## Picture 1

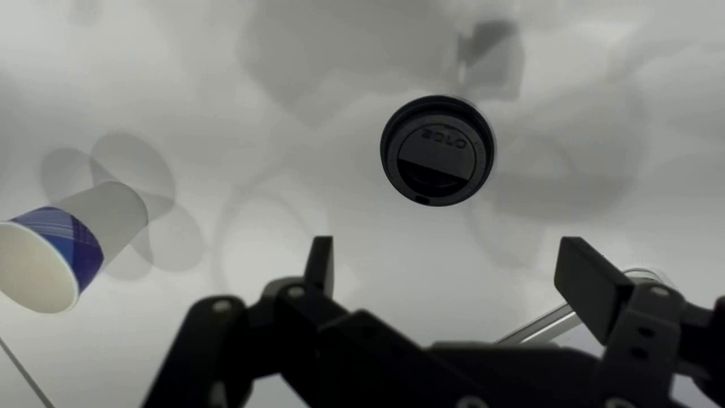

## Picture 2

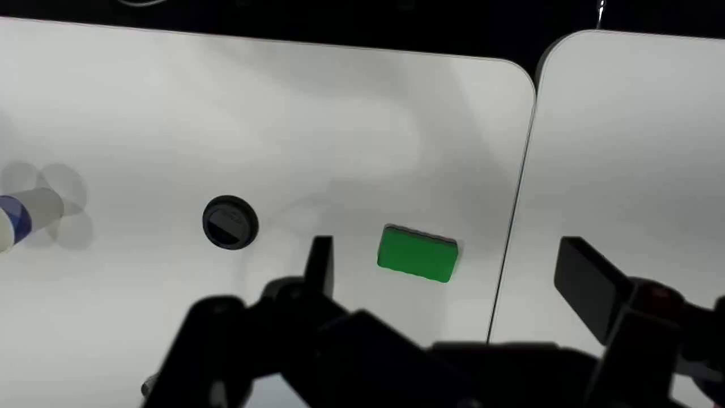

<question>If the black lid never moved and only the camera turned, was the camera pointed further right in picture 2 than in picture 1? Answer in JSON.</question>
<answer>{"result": "yes"}</answer>
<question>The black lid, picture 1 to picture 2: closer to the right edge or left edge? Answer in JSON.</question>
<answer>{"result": "left edge"}</answer>
